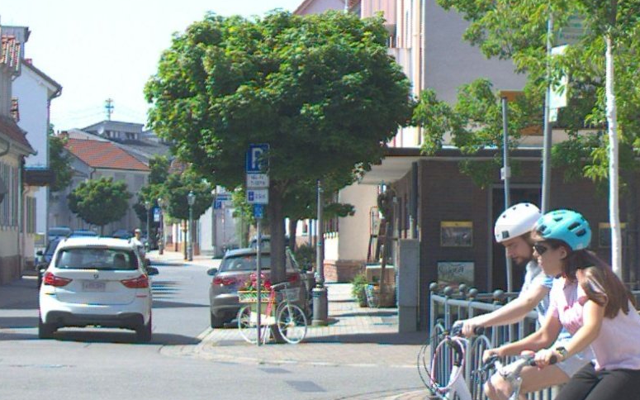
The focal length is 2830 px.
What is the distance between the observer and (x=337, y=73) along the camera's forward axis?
4210cm

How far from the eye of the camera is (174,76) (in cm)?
4344

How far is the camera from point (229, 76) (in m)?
42.6

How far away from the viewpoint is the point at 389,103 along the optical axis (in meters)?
41.9

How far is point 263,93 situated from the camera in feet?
137

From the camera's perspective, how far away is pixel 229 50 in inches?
1674

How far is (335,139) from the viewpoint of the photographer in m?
43.5

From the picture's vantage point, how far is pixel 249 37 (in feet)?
141

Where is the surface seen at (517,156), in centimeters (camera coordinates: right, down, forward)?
(282, -62, 4052)

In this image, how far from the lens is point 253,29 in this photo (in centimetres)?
4340
